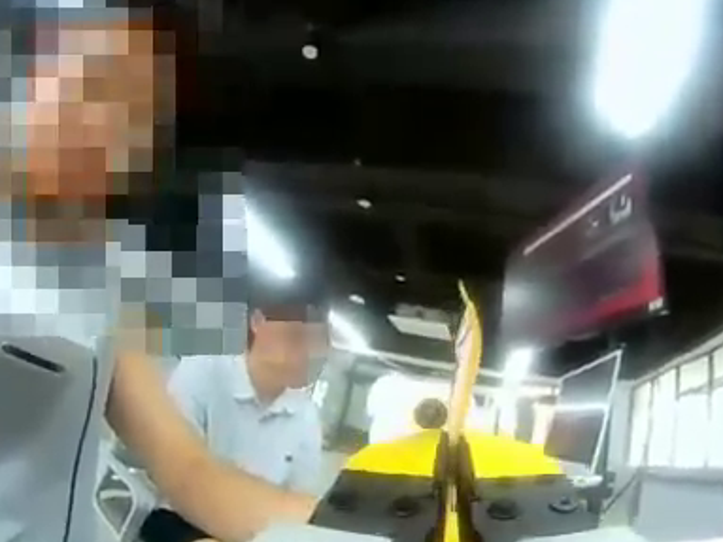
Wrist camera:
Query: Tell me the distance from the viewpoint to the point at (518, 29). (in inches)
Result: About 67.0in.
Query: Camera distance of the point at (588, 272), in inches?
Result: 32.5in from the camera.
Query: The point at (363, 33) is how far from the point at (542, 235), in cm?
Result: Close to 166.0cm.
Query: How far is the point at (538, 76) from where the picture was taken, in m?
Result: It's 1.901m away.
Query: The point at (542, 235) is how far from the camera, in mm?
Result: I'd say 1111mm.
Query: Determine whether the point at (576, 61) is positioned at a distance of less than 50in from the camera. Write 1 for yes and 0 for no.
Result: 0
